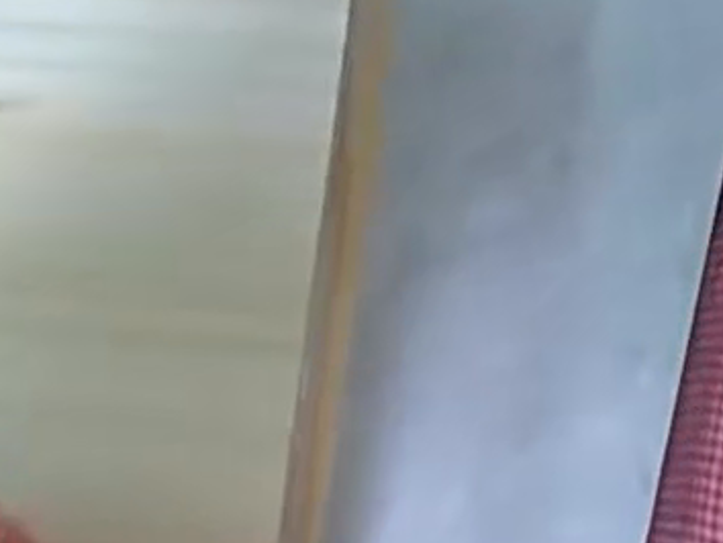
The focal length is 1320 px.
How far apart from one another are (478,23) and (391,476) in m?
0.139

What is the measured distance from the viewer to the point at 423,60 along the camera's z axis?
0.390 m

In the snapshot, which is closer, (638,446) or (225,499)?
(225,499)

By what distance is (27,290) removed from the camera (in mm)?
312

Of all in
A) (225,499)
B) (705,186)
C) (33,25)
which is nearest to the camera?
(225,499)

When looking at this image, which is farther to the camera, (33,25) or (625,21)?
(625,21)

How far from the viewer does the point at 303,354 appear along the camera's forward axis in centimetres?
30.4

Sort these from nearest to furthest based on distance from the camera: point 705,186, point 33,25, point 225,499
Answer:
1. point 225,499
2. point 33,25
3. point 705,186

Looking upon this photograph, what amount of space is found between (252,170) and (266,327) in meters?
0.040

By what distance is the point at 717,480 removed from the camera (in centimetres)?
37.6

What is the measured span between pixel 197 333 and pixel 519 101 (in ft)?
0.433

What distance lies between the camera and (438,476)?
349 millimetres

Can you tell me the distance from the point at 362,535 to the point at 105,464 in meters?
0.076

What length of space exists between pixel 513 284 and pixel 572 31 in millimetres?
82

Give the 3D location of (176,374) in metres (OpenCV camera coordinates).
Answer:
(-0.041, 0.023, 0.303)

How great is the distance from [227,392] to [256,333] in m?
0.015

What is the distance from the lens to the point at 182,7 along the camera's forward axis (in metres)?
0.333

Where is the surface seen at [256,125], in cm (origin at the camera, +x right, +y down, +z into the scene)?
(-2.5, -3.5, 32.4)

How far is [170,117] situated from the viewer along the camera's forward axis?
326mm

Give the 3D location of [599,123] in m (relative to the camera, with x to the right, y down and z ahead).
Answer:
(0.070, -0.043, 0.382)

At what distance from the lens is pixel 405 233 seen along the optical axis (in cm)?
37.5

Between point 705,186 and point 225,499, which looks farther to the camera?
point 705,186

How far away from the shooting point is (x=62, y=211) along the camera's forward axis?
0.319 m
